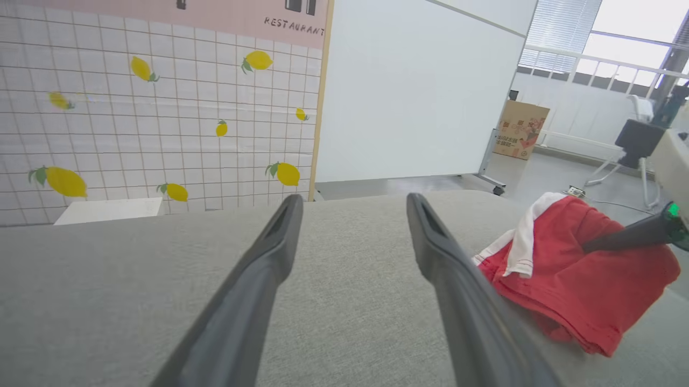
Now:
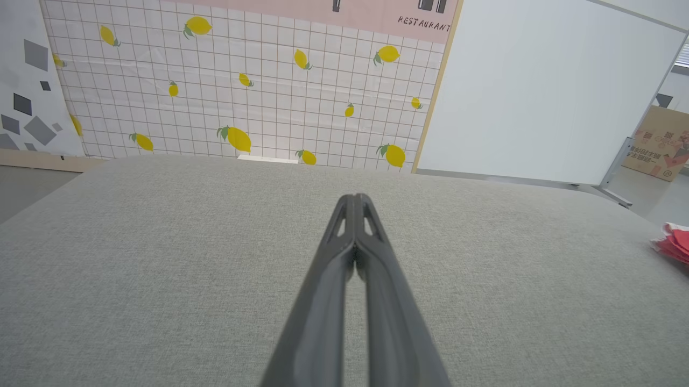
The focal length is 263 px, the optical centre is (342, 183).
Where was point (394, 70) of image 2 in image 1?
[269, 79]
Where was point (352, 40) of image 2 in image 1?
[210, 43]
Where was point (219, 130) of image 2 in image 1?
[32, 173]
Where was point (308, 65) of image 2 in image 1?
[153, 76]
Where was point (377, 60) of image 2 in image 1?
[246, 67]
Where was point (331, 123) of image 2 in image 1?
[200, 146]
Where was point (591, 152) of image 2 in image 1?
[467, 146]
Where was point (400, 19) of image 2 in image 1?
[267, 20]
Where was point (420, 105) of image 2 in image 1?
[306, 116]
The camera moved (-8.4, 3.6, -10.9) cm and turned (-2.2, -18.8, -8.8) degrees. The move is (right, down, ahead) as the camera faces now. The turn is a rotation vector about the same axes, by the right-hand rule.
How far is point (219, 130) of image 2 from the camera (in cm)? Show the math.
Match in image 1: (32, 173)
Lens distortion: too large to triangulate
Estimated depth ≈ 93.7 cm
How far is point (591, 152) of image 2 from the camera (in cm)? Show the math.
Match in image 1: (467, 146)
Lens distortion: too large to triangulate
Estimated depth ≈ 126.2 cm
